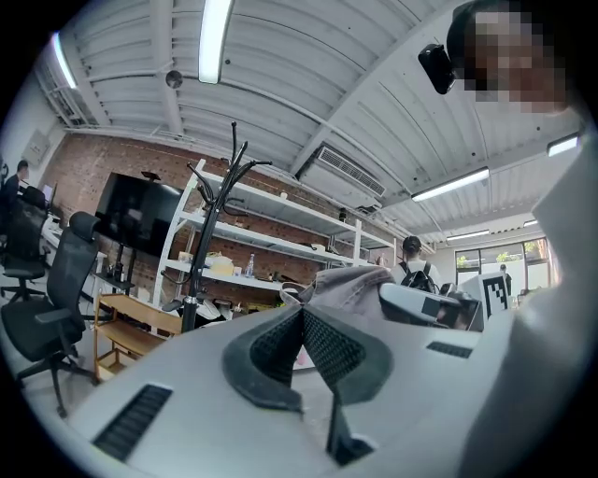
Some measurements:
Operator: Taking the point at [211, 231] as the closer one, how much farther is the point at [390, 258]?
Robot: about 2.50 metres
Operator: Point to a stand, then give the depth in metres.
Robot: [201, 253], 0.48 metres
